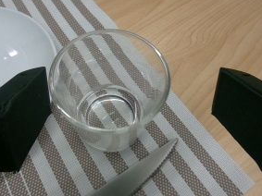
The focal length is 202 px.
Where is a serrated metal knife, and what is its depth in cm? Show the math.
Location: (141, 170)
Edges: (131, 166), (142, 183)
Apparent size = √((142 − 131)² + (183 − 166)²) = 20 px
Physical size ≈ 1.6 cm
Distance from the camera = focal length × physical size / apparent size = 202 × 1.6 / 20 = 16.2 cm
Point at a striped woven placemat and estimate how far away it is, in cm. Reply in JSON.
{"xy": [195, 154], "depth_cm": 18.4}
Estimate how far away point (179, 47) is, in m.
0.24
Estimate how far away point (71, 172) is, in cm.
17.4
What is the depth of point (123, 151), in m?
0.18
